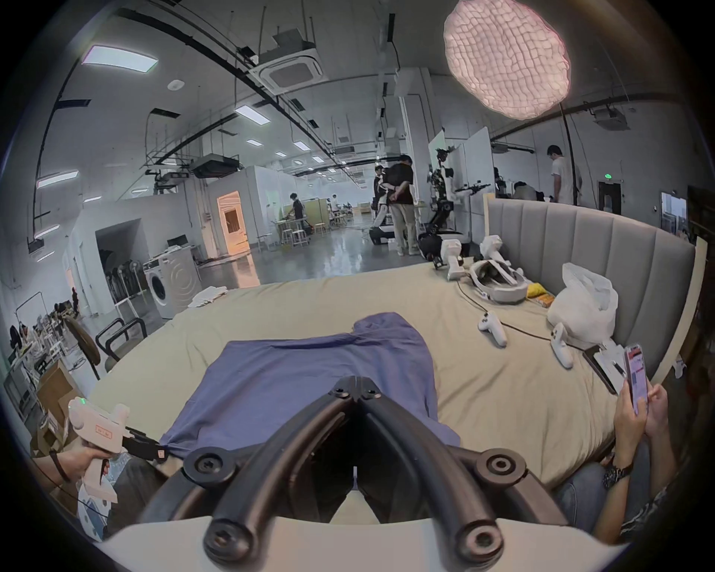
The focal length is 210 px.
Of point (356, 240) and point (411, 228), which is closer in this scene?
point (411, 228)

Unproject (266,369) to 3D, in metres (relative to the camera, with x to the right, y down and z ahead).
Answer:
(-0.255, 0.231, 0.527)

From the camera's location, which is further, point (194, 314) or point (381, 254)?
point (381, 254)

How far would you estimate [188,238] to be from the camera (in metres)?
6.107

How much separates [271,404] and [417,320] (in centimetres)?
49.2

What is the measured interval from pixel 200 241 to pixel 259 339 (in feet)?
25.930

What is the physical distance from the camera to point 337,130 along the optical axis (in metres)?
6.626

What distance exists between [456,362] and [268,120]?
18.545 feet

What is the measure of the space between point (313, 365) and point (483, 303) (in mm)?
612

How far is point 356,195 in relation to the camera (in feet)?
23.432

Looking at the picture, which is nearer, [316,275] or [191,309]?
[191,309]

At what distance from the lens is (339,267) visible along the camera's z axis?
3.264 meters

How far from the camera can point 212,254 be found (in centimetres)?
661.4

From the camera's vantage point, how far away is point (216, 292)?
3.957 ft

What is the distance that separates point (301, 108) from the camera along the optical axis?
18.141 ft

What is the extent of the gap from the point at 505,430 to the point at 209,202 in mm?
9115

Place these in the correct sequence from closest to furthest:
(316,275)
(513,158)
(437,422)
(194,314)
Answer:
(437,422)
(194,314)
(316,275)
(513,158)

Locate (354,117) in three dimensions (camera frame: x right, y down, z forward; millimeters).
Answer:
(-115, -6329, 6323)

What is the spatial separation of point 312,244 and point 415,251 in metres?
3.290

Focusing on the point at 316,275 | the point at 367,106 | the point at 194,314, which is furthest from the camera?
the point at 367,106

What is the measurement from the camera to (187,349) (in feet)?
2.105

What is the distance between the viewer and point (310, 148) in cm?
655.6

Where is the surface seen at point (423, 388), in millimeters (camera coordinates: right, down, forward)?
(142, 220, 406)
